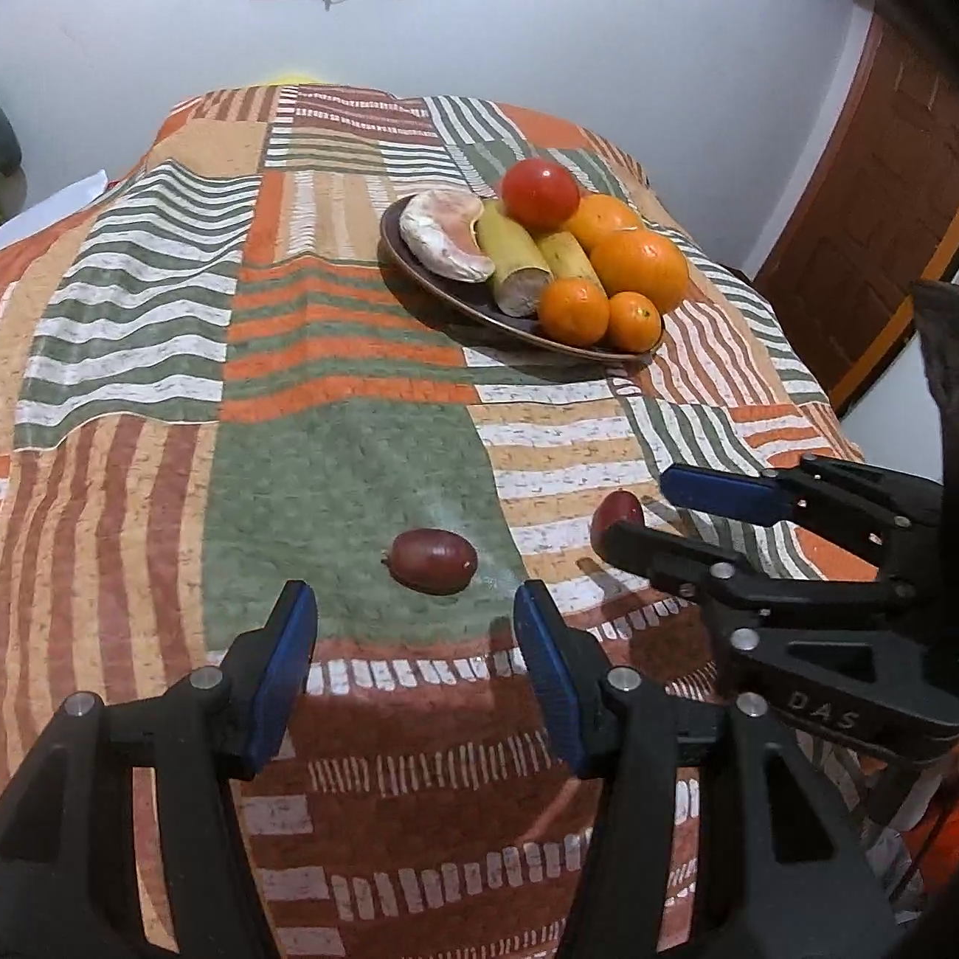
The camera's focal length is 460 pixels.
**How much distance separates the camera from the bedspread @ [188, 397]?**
0.178 metres.

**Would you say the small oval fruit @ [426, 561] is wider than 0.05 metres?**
No.

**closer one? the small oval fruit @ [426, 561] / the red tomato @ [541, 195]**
The small oval fruit.

